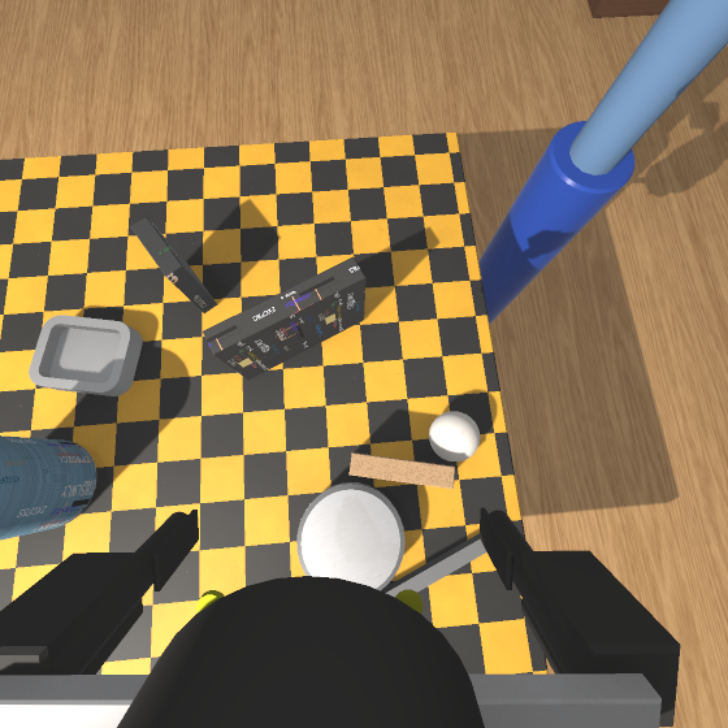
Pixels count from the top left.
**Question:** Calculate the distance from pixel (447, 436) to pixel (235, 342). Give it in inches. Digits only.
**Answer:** 7.1

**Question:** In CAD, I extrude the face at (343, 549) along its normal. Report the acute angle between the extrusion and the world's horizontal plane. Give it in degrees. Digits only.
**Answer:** 90

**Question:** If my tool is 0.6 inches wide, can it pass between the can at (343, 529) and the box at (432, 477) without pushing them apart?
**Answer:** No.

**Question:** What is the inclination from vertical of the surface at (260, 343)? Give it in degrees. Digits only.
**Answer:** 0

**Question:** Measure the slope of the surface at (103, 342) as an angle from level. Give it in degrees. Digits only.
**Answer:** 0

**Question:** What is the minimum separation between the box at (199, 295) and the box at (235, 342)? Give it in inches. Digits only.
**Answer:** 2.4

